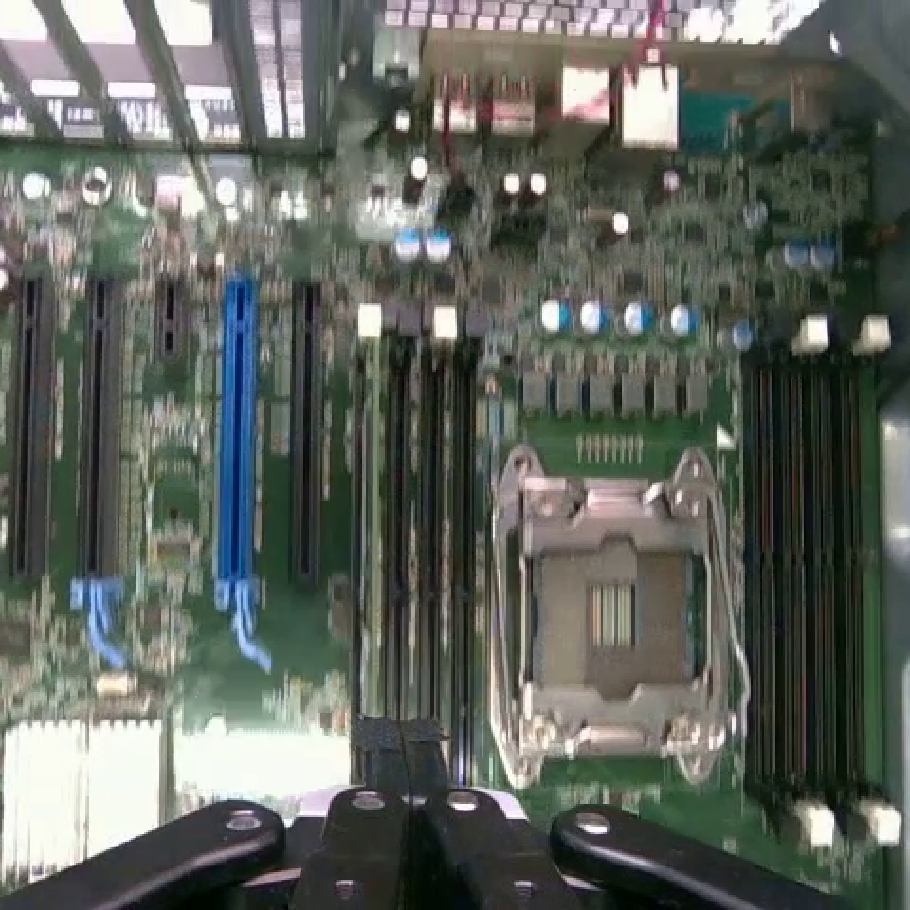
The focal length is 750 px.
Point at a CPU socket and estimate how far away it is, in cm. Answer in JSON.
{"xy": [611, 569], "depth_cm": 23.2}
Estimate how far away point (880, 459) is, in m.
0.243
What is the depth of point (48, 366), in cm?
22.5
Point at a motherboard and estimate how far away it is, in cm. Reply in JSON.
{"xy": [484, 436], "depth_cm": 23.4}
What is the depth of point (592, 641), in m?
0.230
